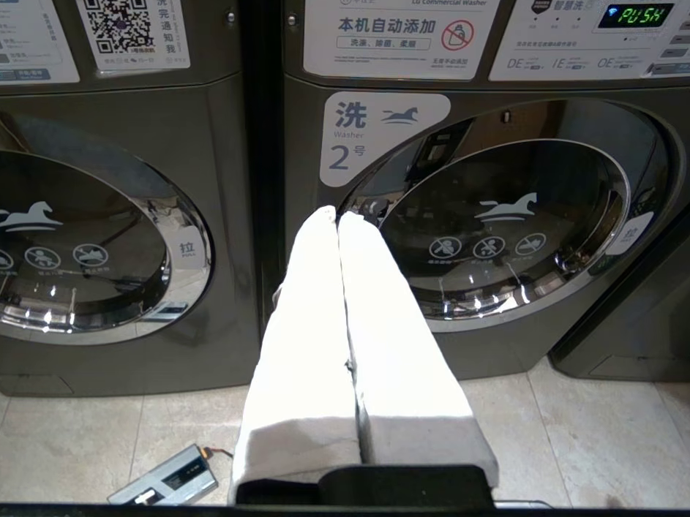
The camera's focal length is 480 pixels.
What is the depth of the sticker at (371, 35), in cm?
49.8
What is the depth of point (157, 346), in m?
1.007
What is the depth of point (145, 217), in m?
0.712
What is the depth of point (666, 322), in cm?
101.4
